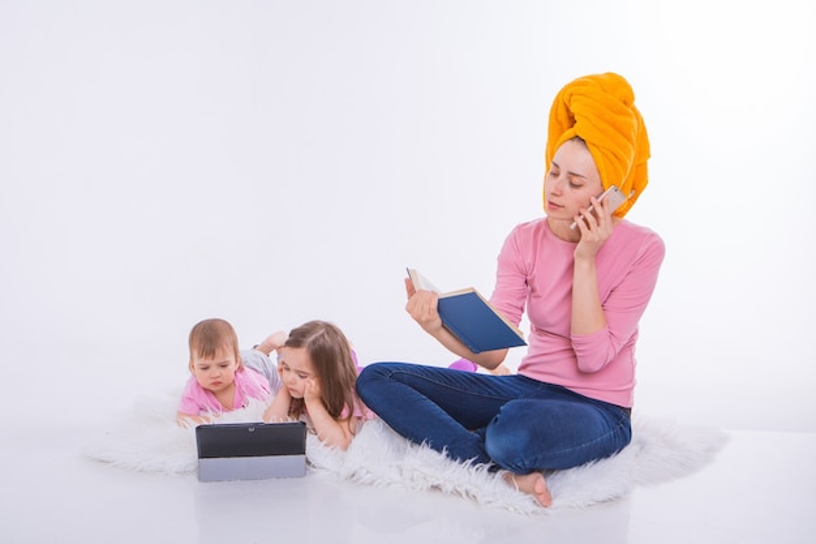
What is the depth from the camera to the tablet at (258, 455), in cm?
228.5
